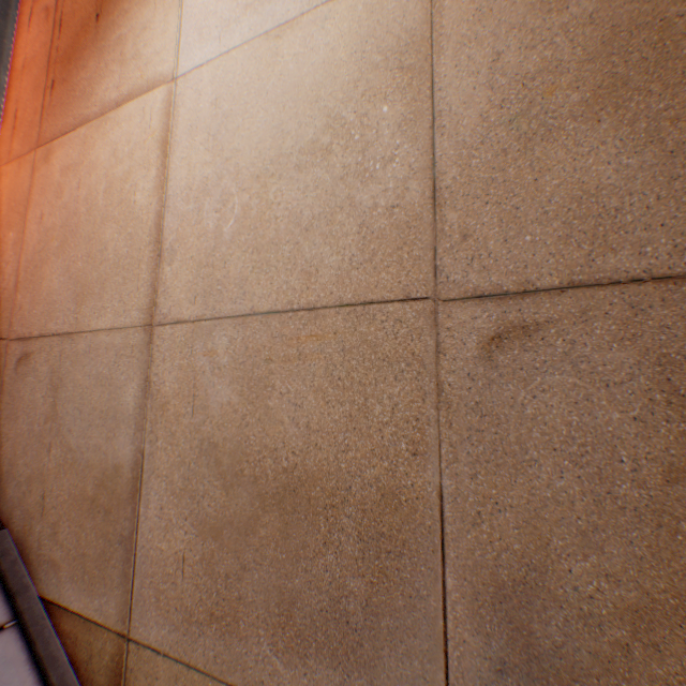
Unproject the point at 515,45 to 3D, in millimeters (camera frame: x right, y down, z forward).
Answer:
(620, -1071, 1235)

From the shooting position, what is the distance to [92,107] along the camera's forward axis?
240 centimetres

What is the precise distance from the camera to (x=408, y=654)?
113 centimetres

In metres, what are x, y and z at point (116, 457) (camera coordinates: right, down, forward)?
(-1.22, 0.61, 1.84)

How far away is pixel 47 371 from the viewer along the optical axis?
7.28ft

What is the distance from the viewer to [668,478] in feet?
3.02

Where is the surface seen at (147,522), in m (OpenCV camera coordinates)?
(-0.96, 0.88, 1.69)

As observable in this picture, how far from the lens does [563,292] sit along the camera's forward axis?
1076mm

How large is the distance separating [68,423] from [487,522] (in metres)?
2.32

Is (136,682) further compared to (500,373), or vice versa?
(136,682)

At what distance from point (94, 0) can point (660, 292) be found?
4.02 metres

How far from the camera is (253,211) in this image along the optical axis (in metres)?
1.66

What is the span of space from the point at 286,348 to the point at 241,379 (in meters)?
0.27

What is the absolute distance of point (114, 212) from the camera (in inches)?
84.0

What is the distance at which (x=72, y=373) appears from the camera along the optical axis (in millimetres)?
2104

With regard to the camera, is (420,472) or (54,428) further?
(54,428)

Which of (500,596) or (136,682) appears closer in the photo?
(500,596)

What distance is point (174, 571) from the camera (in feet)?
5.19

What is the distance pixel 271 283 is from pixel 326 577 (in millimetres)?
1205

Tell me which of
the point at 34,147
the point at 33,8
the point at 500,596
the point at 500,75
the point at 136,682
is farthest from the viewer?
the point at 33,8

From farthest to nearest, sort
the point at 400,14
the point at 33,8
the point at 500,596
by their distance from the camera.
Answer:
1. the point at 33,8
2. the point at 400,14
3. the point at 500,596

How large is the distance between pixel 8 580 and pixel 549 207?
3.02 m

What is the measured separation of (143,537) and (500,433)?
173cm
